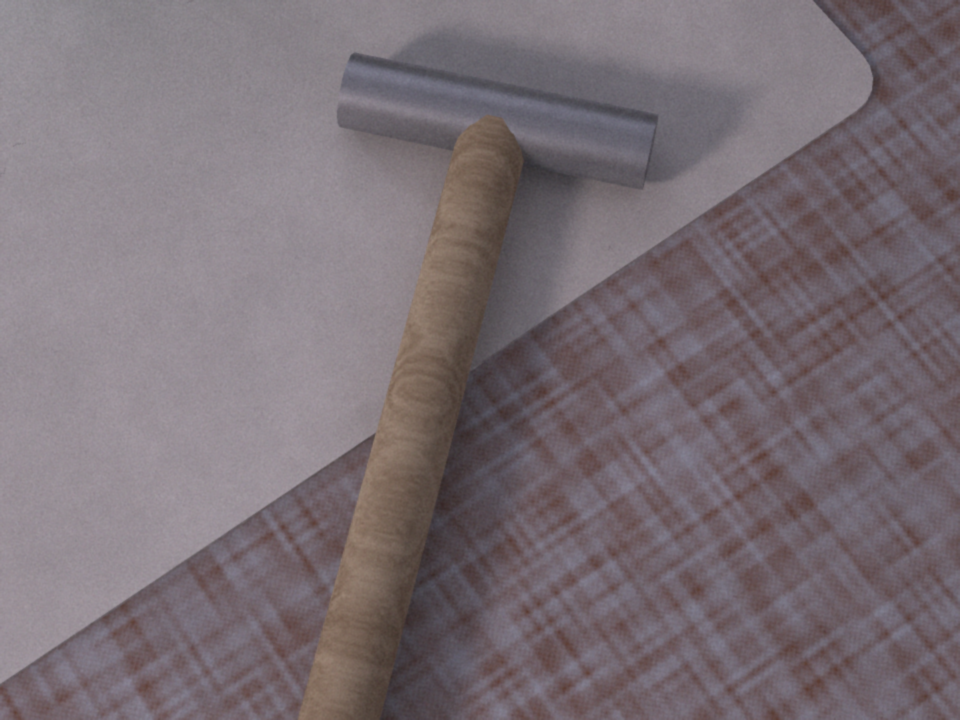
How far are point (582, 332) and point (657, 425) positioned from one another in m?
0.042

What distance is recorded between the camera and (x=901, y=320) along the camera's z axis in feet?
2.246

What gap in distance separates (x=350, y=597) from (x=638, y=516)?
0.338 ft

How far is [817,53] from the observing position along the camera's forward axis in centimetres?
72.3

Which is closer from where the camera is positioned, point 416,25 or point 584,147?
point 584,147

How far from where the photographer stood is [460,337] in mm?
656

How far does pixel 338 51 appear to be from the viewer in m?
0.724

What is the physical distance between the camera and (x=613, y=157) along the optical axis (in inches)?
26.85

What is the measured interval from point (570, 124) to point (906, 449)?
0.522 feet

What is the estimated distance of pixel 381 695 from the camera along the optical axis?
0.616m

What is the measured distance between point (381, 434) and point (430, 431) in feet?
0.054

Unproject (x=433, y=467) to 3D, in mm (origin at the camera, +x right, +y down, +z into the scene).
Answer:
(-15, 35, 641)

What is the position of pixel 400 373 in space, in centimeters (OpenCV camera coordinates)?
(-2.6, 0.4, 65.2)

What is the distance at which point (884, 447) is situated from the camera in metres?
0.667

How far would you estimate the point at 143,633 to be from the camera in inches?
25.37

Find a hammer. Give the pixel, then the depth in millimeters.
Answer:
(442, 328), 655 millimeters

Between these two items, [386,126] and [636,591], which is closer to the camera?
[636,591]
